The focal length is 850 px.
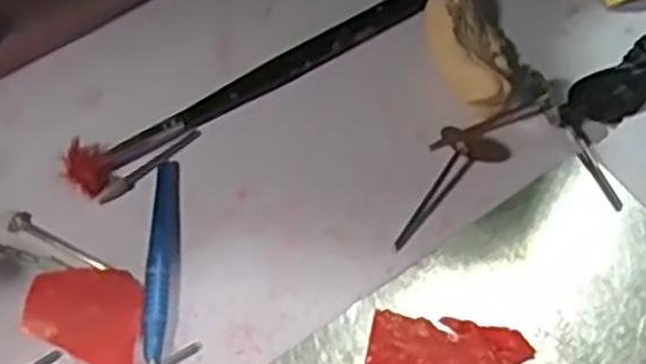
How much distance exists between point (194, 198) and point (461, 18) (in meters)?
0.114

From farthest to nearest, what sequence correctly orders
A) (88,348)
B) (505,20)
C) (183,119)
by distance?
1. (505,20)
2. (183,119)
3. (88,348)

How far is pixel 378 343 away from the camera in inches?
10.18

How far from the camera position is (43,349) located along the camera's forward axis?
0.260 meters

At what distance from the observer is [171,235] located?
10.92 inches

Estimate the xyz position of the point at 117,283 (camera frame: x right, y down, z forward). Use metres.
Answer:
(-0.065, 0.032, 0.269)

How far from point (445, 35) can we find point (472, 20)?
1.6 cm

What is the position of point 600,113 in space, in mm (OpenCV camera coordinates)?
(98, -24, 297)

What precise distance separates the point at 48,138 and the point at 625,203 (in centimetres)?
20.1

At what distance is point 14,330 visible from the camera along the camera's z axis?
26.4 centimetres

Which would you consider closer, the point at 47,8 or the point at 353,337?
the point at 353,337

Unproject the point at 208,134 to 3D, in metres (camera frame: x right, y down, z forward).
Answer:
(-0.040, -0.016, 0.298)

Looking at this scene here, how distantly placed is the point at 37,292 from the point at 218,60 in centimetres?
10.7

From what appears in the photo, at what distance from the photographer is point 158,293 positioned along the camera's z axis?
26.4cm

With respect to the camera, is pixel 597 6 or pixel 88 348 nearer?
pixel 88 348

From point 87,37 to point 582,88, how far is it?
0.600 feet

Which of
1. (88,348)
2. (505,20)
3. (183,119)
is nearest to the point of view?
(88,348)

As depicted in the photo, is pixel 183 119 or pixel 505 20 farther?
pixel 505 20

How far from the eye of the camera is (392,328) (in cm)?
26.2

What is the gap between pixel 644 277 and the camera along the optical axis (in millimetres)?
270

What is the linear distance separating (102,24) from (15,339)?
0.126m

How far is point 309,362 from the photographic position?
10.14 inches

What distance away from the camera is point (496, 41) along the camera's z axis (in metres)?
0.310
